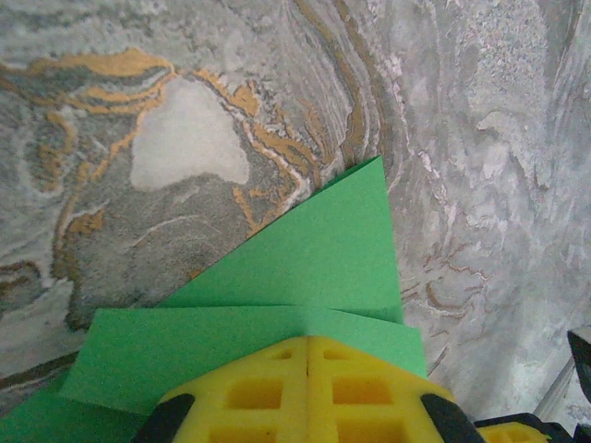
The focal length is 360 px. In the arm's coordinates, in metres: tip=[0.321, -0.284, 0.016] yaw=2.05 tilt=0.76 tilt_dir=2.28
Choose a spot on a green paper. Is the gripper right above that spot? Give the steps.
Green paper: pixel (138, 353)
Where the gripper would land: (300, 355)
Error right in the picture ≈ -0.039 m
Error up in the picture ≈ 0.023 m
Picture right, in the arm's axes = (cos(yaw), sin(yaw)) = (cos(2.05), sin(2.05)) = (-0.461, 0.887)
Picture up, in the arm's axes = (-sin(yaw), cos(yaw)) = (-0.887, -0.461)
Move = error right × picture right + error up × picture up = -0.039 × (-0.461, 0.887) + 0.023 × (-0.887, -0.461) = (-0.002, -0.045) m
New position = tip + move = (0.321, -0.284) + (-0.002, -0.045) = (0.319, -0.329) m
Distance to move = √((-0.002)² + (-0.045)²) = 0.045 m
Lined up (within 0.02 m)? 0.045 ≥ 0.02, so no
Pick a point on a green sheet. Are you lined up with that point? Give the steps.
Green sheet: pixel (48, 417)
Where the gripper would land: (300, 355)
Error right in the picture ≈ -0.052 m
Error up in the picture ≈ 0.017 m (as if seen from straight overhead; perspective puts the point's pixel below the landing spot)
Picture right, in the arm's axes = (cos(yaw), sin(yaw)) = (cos(2.05), sin(2.05)) = (-0.461, 0.887)
Picture up, in the arm's axes = (-sin(yaw), cos(yaw)) = (-0.887, -0.461)
Move = error right × picture right + error up × picture up = -0.052 × (-0.461, 0.887) + 0.017 × (-0.887, -0.461) = (0.009, -0.054) m
New position = tip + move = (0.321, -0.284) + (0.009, -0.054) = (0.330, -0.338) m
Distance to move = √(0.009² + (-0.054)²) = 0.055 m
Lined up (within 0.02 m)? 0.055 ≥ 0.02, so no
